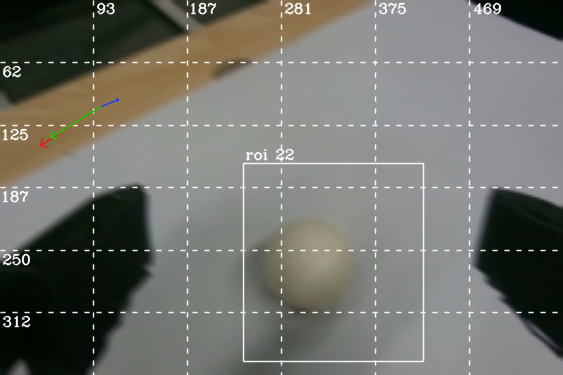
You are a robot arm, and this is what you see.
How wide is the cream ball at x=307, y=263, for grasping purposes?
1.6 inches.

